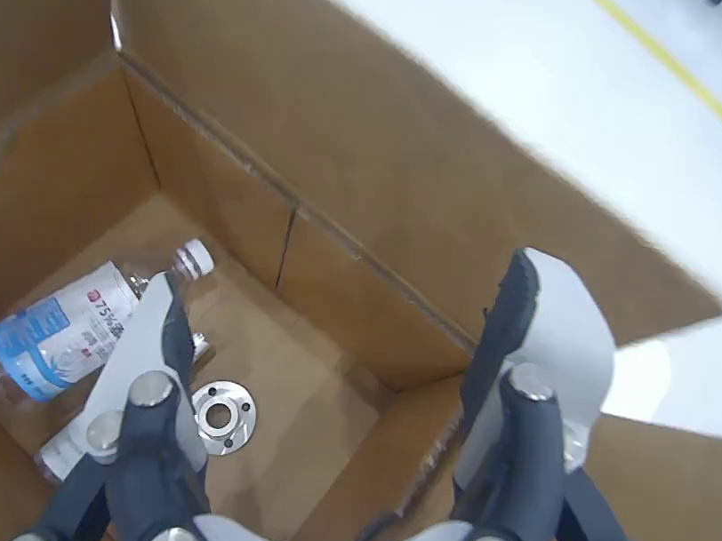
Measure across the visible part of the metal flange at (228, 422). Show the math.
True size ≈ 5.7 cm
Opposite edges: (216, 381), (237, 450)
Size in pixels = √((237 − 216)² + (450 − 381)²) = 72 px
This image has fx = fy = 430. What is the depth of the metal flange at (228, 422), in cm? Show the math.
Distance = focal length × true size / size in pixels = 430 × 5.7 / 72 = 34.0 cm
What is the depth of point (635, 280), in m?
0.136
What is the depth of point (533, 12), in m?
1.603
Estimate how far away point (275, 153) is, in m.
0.227
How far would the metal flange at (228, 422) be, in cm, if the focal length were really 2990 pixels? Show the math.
Distance = focal length × true size / size in pixels = 2990 × 5.7 / 72 = 236.7 cm
